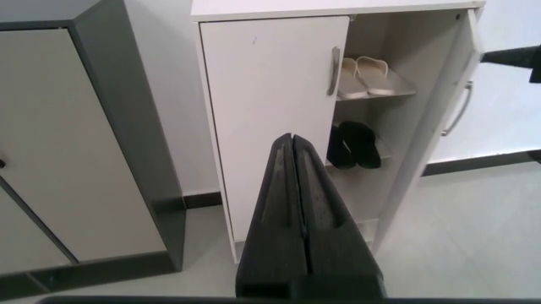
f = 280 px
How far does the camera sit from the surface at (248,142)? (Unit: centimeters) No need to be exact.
62
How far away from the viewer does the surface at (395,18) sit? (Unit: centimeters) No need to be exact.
74
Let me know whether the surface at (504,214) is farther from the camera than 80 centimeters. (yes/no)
yes
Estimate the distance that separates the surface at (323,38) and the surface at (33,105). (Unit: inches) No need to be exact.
21
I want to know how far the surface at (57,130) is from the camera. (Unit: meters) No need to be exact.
0.52
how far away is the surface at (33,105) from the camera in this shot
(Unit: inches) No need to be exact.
19
